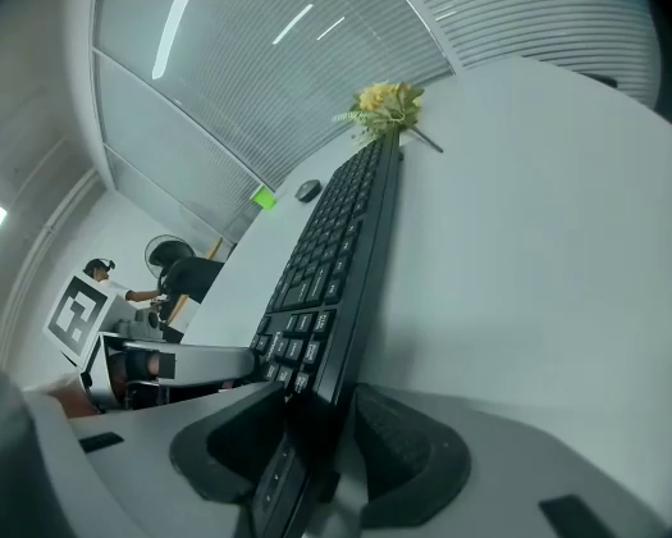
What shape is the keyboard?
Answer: It is a long, thin rectangle.
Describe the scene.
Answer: A gripper is holding one end of a black keyboard over a white desk, with a mouse, a bright green object and yellow flowers further along. Behind the desk are glass panels with blinds. A person in a dark cap is in the background on the left, near a fan.
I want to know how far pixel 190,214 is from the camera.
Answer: Approximately 1.660 m.
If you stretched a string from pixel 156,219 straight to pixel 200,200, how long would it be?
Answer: Approximately 1.368 m.
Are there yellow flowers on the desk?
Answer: Yes, at the far end.
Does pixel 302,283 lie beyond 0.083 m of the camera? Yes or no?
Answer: Yes.
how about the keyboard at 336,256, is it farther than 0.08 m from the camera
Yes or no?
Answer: Yes.
